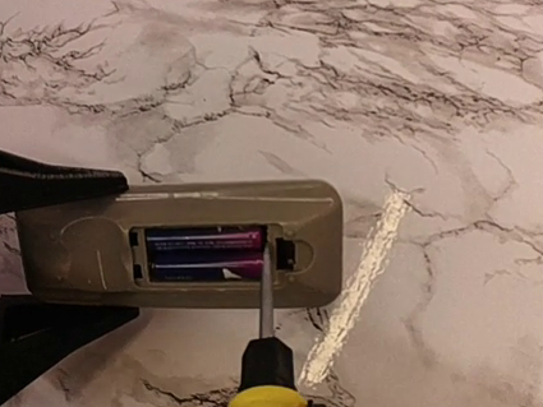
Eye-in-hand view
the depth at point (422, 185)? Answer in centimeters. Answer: Approximately 20.8 centimeters.
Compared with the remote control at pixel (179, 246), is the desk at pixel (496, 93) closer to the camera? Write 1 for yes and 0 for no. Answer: 0
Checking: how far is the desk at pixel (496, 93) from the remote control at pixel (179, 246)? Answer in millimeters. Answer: Approximately 197 millimeters.
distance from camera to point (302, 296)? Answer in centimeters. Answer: Approximately 16.1 centimeters.
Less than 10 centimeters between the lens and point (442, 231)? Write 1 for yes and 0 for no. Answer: 0
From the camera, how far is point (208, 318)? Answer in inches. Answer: Approximately 7.4 inches.
